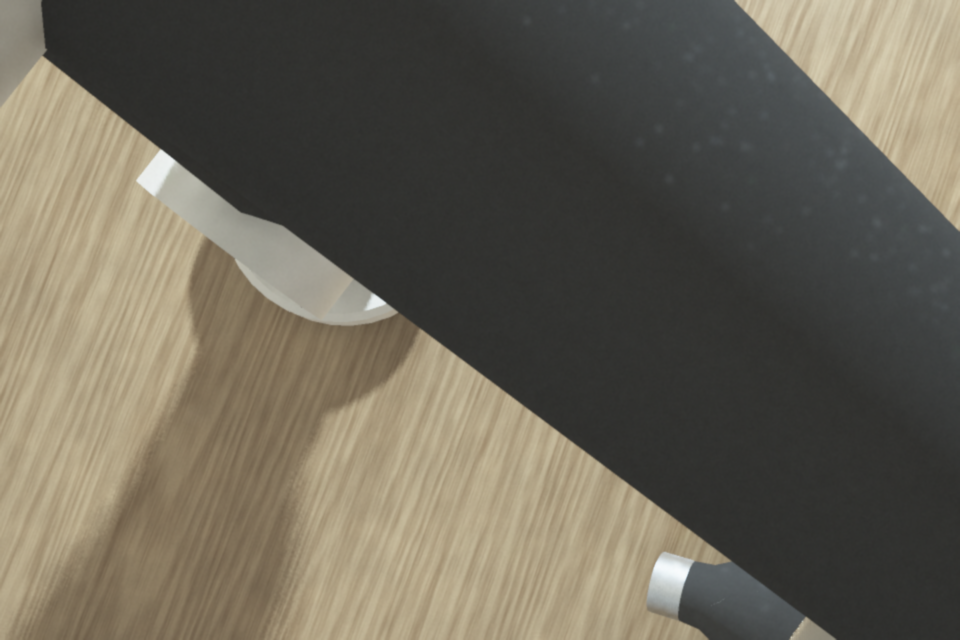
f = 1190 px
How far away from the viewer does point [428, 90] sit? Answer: About 15.1 centimetres.
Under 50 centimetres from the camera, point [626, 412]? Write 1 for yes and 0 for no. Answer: 1
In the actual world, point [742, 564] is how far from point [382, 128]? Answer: About 11.3 centimetres.
